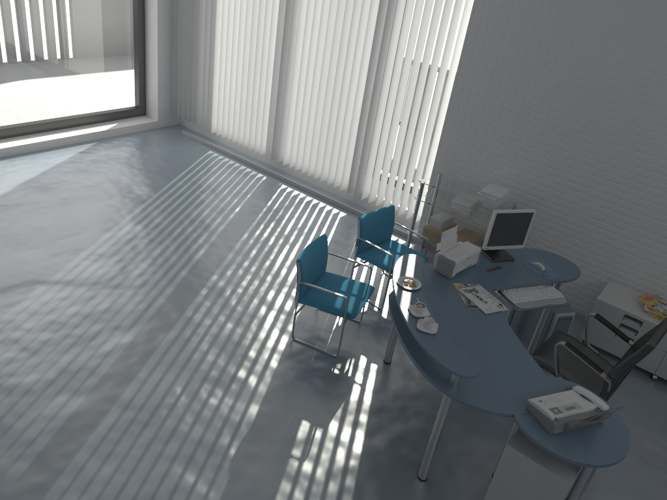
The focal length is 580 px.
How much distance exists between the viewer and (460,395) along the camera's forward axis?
3065 mm

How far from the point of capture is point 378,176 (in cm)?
645

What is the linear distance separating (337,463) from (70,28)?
20.0 ft

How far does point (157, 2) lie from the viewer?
7.32 meters

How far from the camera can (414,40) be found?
5.69m

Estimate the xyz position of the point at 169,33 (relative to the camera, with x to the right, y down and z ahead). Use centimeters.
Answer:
(-217, -287, 764)

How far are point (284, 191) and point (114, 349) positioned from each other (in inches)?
128

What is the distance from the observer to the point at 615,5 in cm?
443

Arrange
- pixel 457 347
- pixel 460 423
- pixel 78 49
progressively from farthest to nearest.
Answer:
1. pixel 78 49
2. pixel 460 423
3. pixel 457 347

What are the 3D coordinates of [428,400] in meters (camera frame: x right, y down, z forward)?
(0.68, 1.07, 4.11)

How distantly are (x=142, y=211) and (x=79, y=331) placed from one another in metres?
1.99

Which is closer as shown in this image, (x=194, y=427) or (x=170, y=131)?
(x=194, y=427)

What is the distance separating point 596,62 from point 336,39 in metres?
2.69

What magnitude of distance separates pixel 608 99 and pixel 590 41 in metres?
0.48

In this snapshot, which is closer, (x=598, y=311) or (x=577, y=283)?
(x=598, y=311)

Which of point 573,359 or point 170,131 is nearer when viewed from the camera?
point 573,359

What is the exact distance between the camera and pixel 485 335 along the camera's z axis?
11.7ft

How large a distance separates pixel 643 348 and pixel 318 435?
205 cm

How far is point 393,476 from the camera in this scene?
3479 millimetres

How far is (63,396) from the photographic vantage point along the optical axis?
3.65 m

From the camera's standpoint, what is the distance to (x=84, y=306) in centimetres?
446

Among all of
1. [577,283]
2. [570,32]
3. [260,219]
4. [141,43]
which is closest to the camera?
[570,32]

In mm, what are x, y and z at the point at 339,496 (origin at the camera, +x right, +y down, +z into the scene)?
(32, 1411, 3305)
